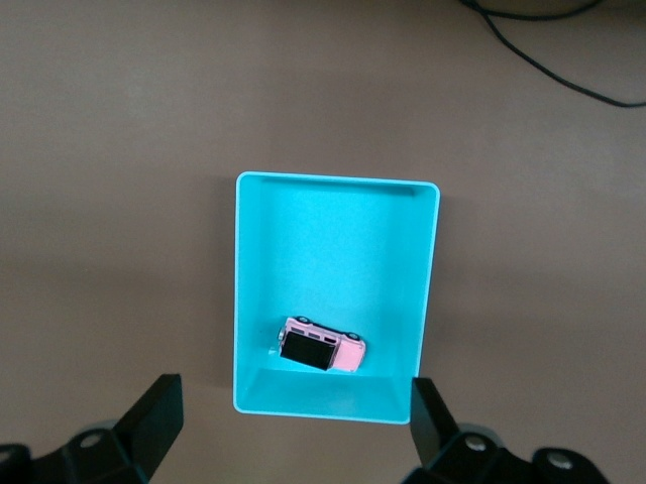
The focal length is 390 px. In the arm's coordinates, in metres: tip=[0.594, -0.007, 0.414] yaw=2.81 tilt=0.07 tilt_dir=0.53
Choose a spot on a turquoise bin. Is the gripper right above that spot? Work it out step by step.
Turquoise bin: at (335, 249)
Going straight down, the gripper lands at: (327, 238)
Gap right in the picture ≈ 0.012 m
Gap up in the picture ≈ -0.017 m
Picture right, in the arm's axes = (cos(yaw), sin(yaw)) = (cos(2.81), sin(2.81)) = (-0.946, 0.326)
Picture up, in the arm's axes = (-sin(yaw), cos(yaw)) = (-0.326, -0.946)
Move = gap right × picture right + gap up × picture up = 0.012 × (-0.946, 0.326) + (-0.017) × (-0.326, -0.946) = (-0.006, 0.020) m
Target = tip + move = (0.594, -0.007) + (-0.006, 0.020) = (0.588, 0.013) m
Distance to move = √((-0.006)² + 0.020²) = 0.021 m
Lined up (within 0.02 m)? 0.021 ≥ 0.02, so no
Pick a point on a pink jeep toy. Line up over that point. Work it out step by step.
Pink jeep toy: at (315, 345)
Going straight down, the gripper lands at: (327, 238)
Gap right in the picture ≈ -0.018 m
Gap up in the picture ≈ -0.146 m
Picture right, in the arm's axes = (cos(yaw), sin(yaw)) = (cos(2.81), sin(2.81)) = (-0.946, 0.326)
Picture up, in the arm's axes = (-sin(yaw), cos(yaw)) = (-0.326, -0.946)
Move = gap right × picture right + gap up × picture up = -0.018 × (-0.946, 0.326) + (-0.146) × (-0.326, -0.946) = (0.065, 0.132) m
Target = tip + move = (0.594, -0.007) + (0.065, 0.132) = (0.659, 0.125) m
Distance to move = √(0.065² + 0.132²) = 0.147 m
Lined up before the move (within 0.02 m)? 0.147 ≥ 0.02, so no
